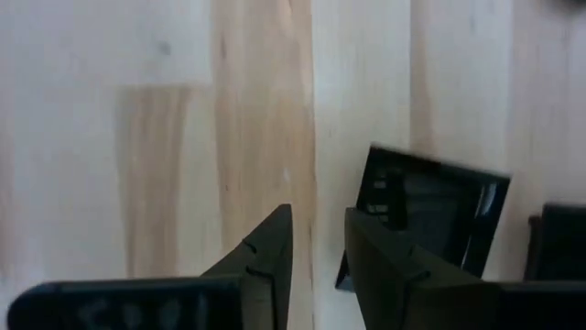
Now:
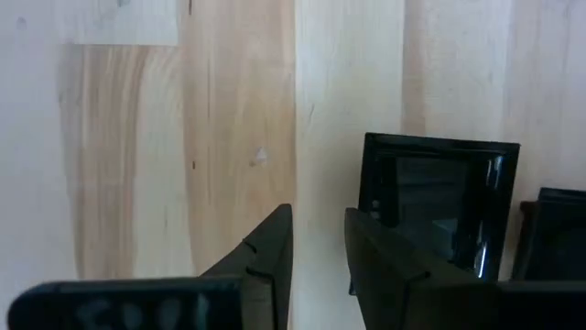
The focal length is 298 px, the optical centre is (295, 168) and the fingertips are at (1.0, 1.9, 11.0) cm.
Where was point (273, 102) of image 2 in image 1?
[294, 129]
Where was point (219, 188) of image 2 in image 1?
[248, 206]
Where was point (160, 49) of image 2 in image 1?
[198, 88]
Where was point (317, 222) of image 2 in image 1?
[335, 234]
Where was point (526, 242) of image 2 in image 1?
[533, 251]
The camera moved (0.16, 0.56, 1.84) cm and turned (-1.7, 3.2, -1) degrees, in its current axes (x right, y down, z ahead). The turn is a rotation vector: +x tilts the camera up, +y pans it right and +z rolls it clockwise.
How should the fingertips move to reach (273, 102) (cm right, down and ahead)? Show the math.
In image 1: (294, 129)
Lens distortion: small
With the camera's turn undone = (294, 129) rotated by (1.7, -3.2, 1) degrees = (278, 120)
Disparity in y = 120 - 102 = 18 px
Pixels from centre = 120 - 168 = -48 px
Depth = (focal length * move down - pixels from centre * move ahead) / disparity = (298 * 0.56 - (-48) * 1.84) / 18 = (166.88 - (-88.32)) / 18 = 255.2 / 18 = 14.2 cm
Right of the camera = (x - centre x) * depth / focal length = (273 - 295) * 14.2 / 298 = -1.0 cm
Down from the camera = (y - centre y) * depth / focal length = (102 - 168) * 14.2 / 298 = -3.1 cm
From the fingertips = (right, down, depth) - fingertips = (-1.0, -3.1, 14.2) - (1.0, 1.9, 11.0) = (-2.0, -5.0, 3.2) cm
Would the fingertips close on that exact spot? no
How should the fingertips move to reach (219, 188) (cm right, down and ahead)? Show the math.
In image 1: (248, 206)
Lens distortion: small, but the parallax is too slight for a reliable depth
Estimated depth ~ 13.6 cm
Right of the camera = (x - centre x) * depth / focal length = (219 - 295) * 13.6 / 298 = -3.5 cm
Down from the camera = (y - centre y) * depth / focal length = (188 - 168) * 13.6 / 298 = 0.9 cm
From the fingertips = (right, down, depth) - fingertips = (-3.5, 0.9, 13.6) - (1.0, 1.9, 11.0) = (-4.5, -1.0, 2.6) cm
Would the fingertips close on that exact spot? no
